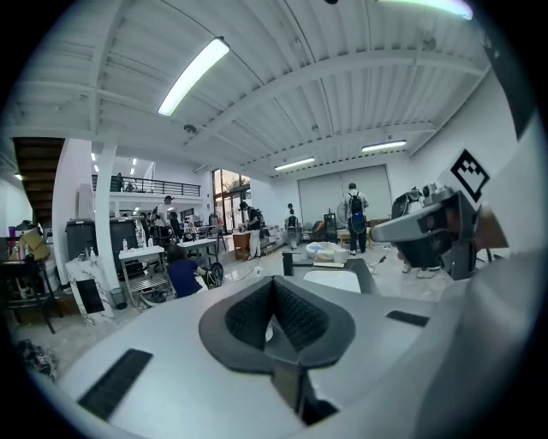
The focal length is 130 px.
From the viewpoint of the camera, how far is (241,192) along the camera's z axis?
517.2 cm

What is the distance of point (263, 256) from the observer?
3514mm

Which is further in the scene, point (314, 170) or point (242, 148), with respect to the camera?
point (314, 170)

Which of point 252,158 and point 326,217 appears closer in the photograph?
point 252,158

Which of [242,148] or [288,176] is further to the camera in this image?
[288,176]

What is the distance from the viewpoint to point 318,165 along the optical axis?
4.523 metres

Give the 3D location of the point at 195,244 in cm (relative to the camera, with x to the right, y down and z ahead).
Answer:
(-136.7, 51.3, 206.5)

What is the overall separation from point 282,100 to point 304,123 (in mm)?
744

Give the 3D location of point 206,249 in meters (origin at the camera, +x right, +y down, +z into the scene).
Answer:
(-1.530, 0.791, 2.756)

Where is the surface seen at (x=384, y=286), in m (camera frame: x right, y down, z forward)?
(1.584, 1.002, 1.340)

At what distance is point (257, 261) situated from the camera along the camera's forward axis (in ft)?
10.445

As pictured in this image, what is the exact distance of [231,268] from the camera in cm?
272.7

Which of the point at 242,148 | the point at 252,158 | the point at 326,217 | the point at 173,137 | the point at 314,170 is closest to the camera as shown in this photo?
the point at 173,137

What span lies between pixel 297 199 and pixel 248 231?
246.8 centimetres

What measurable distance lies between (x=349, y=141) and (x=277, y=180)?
3.173 meters

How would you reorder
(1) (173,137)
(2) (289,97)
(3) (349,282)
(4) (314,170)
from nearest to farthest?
(3) (349,282) < (2) (289,97) < (1) (173,137) < (4) (314,170)

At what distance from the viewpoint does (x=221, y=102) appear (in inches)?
57.19

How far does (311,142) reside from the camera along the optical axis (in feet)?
9.435

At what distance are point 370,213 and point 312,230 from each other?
2.180 meters

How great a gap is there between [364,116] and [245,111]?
2.240 meters

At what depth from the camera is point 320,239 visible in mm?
4168

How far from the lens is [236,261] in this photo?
318.0 cm

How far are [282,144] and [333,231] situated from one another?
309.0 centimetres
